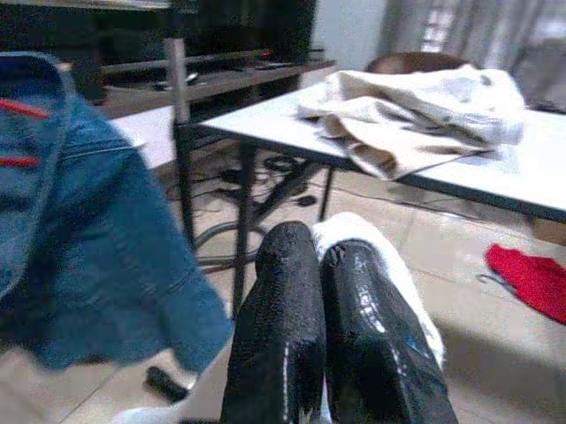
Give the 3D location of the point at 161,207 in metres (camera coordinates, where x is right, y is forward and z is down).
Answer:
(-0.118, 0.340, -0.004)

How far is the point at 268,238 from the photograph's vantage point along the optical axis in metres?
0.086

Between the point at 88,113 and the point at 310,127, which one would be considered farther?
the point at 310,127

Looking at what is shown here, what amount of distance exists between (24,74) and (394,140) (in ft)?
1.545

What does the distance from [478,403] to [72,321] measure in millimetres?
1002

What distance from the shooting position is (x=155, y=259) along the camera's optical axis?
363mm

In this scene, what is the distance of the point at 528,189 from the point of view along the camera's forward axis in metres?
0.476

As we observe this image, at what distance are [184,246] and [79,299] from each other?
0.120 metres

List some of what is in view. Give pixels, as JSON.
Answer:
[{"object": "white garment", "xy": [372, 239]}, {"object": "red cloth", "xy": [531, 283]}]

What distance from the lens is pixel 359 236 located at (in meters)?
0.090

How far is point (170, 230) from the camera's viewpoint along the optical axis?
356 millimetres

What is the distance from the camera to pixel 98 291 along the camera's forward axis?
0.369 m

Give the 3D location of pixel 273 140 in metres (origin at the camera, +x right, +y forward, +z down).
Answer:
(-0.020, 0.584, -0.115)

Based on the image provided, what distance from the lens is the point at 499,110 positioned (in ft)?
1.856

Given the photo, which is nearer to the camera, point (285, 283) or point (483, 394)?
point (285, 283)

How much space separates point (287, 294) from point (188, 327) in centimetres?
38.4

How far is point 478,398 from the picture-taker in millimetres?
956

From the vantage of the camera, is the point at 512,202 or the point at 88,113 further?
the point at 512,202
